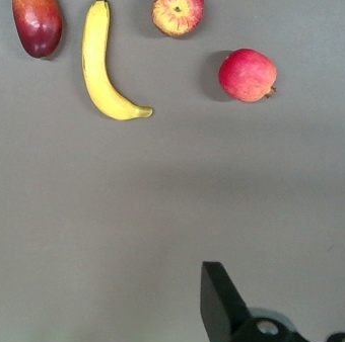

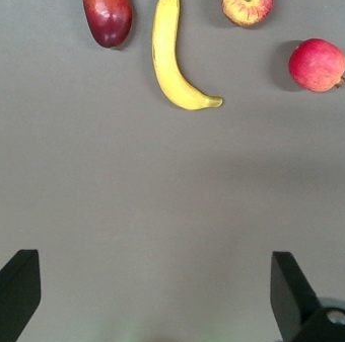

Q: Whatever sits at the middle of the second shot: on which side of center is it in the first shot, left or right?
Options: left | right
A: left
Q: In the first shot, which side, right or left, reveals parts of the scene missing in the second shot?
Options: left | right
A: right
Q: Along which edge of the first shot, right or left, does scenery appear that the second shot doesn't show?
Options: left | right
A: right
